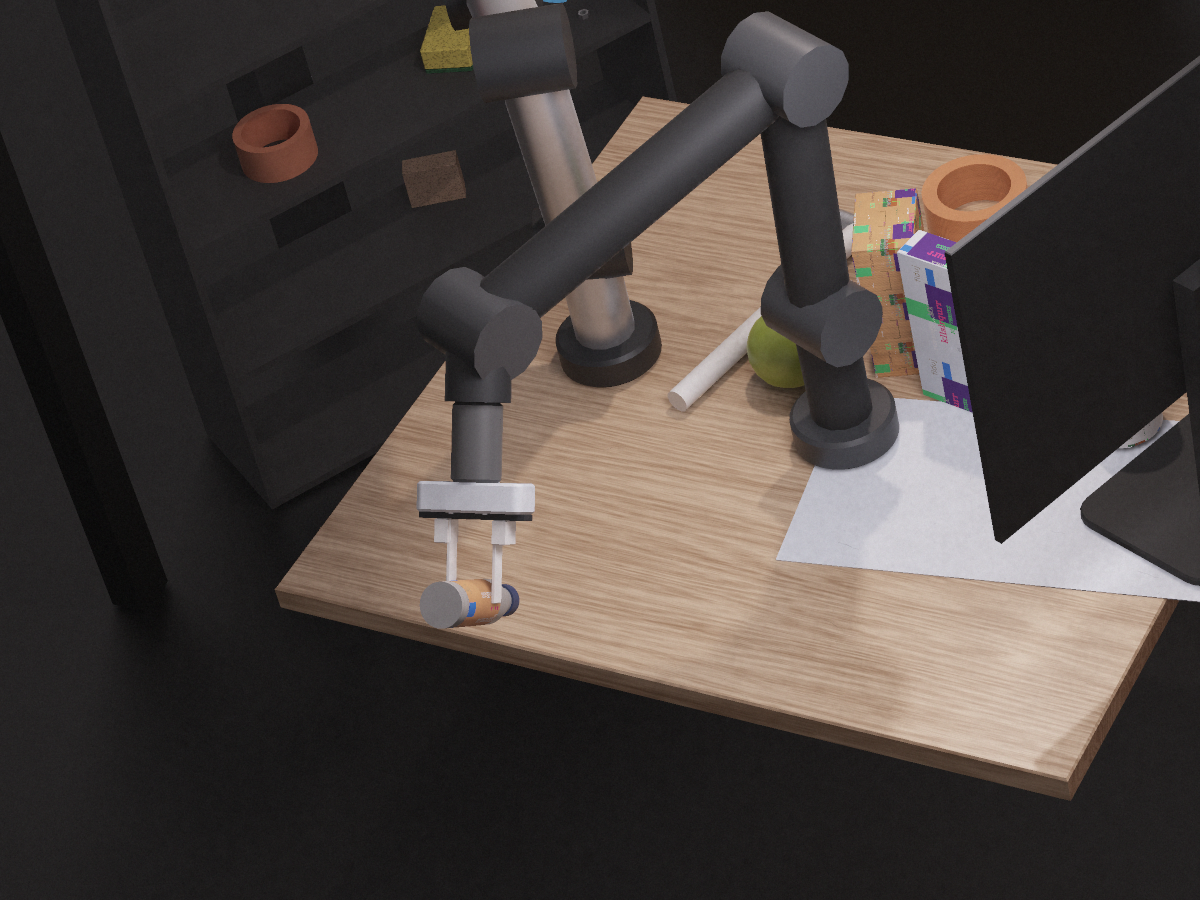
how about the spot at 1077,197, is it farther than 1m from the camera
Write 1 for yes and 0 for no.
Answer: 1
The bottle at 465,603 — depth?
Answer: 3.51m
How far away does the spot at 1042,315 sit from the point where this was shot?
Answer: 3.36m
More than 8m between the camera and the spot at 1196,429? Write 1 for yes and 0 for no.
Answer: 0
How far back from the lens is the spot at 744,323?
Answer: 3.94m
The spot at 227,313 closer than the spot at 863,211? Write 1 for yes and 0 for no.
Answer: 0
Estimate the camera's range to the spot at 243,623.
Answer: 4.96m
